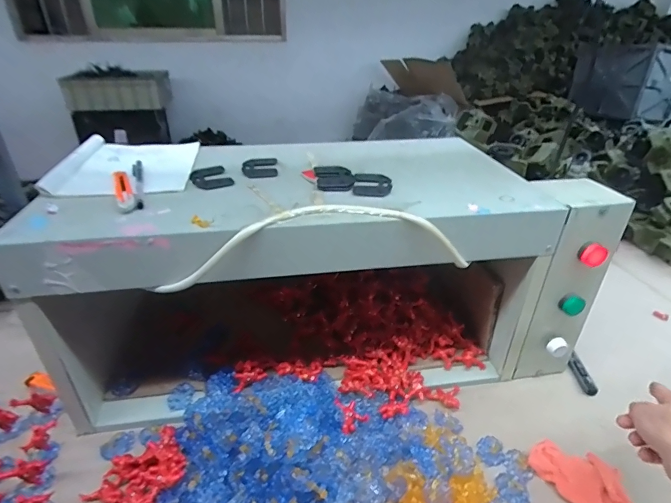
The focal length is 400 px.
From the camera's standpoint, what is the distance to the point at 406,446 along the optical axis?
48.5 cm

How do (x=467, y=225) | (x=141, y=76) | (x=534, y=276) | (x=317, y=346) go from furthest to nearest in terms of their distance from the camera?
(x=141, y=76)
(x=317, y=346)
(x=534, y=276)
(x=467, y=225)

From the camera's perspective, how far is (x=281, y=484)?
16.92 inches

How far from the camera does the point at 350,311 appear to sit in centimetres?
63.8

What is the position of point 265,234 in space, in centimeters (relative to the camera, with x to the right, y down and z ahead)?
(-7.2, -1.7, 41.0)

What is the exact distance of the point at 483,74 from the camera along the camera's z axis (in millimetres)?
2257

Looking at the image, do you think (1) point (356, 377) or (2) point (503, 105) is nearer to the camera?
(1) point (356, 377)

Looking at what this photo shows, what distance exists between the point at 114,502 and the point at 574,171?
0.995 meters

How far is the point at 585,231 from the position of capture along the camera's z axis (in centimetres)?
47.3

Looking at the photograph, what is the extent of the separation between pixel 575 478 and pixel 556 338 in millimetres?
171

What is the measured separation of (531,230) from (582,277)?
0.115m

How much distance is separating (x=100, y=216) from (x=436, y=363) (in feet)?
1.576

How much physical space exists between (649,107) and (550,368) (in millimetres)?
1864

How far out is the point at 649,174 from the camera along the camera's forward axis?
962 millimetres

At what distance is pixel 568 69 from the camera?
2382mm

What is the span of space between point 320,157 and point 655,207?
0.810m

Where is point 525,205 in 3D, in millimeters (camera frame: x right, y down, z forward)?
(218, -52, 461)

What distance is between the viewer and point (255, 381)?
1.818 ft

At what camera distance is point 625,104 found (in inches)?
72.70

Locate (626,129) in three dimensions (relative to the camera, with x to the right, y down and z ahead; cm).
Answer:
(88.7, -37.3, 122.9)

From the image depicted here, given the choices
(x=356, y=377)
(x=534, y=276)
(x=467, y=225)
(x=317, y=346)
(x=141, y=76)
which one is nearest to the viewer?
(x=467, y=225)

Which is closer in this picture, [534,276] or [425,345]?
[534,276]

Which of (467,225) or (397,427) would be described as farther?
(397,427)
